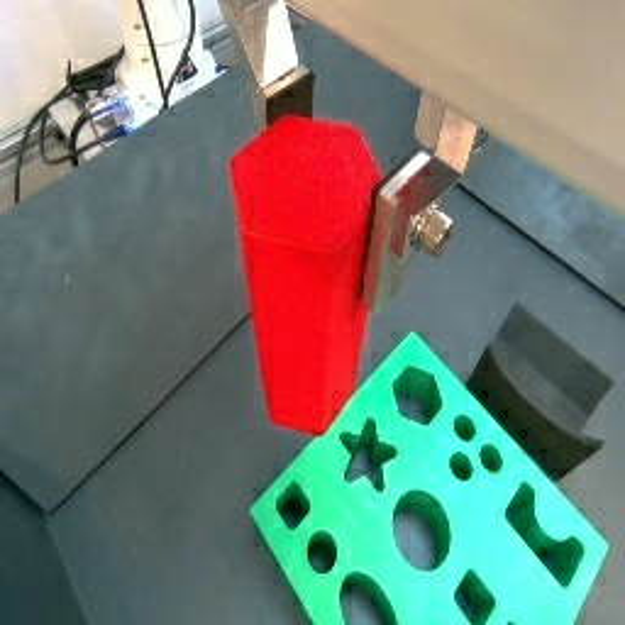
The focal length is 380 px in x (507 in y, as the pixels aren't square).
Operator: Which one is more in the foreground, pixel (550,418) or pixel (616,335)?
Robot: pixel (550,418)
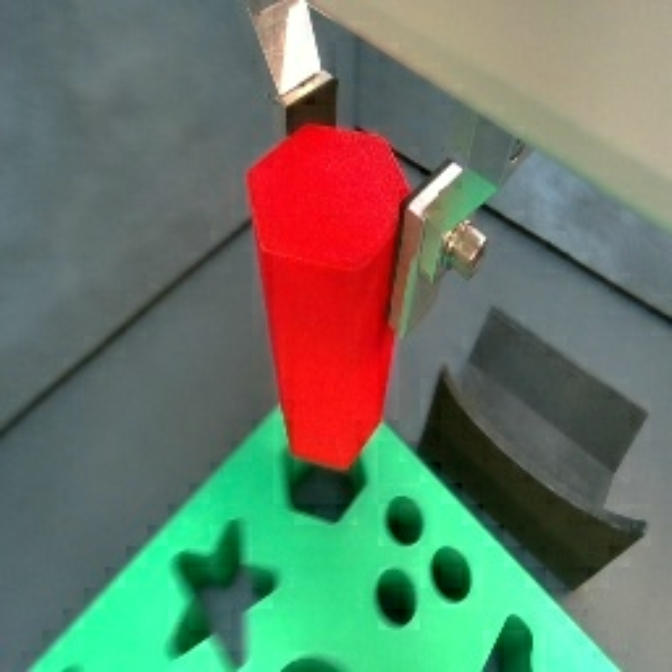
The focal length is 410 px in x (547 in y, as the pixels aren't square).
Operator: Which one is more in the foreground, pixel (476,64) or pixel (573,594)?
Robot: pixel (476,64)
